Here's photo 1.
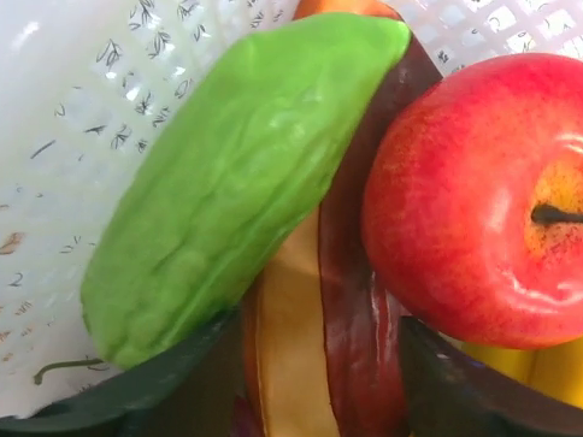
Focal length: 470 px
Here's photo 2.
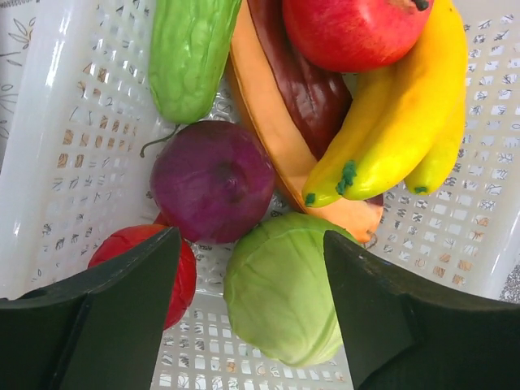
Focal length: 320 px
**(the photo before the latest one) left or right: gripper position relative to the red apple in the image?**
Left.

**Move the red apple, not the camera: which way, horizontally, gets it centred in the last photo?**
Left.

